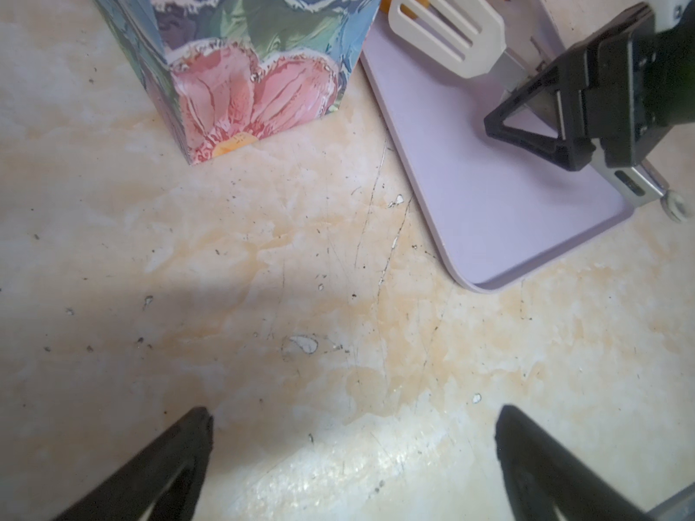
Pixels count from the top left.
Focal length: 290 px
depth to pixel (451, 223): 225 mm
camera depth of pixel (79, 39): 169 mm
depth to pixel (179, 238): 163 mm
depth to pixel (481, 492): 187 mm
estimated depth of pixel (145, 268): 154 mm
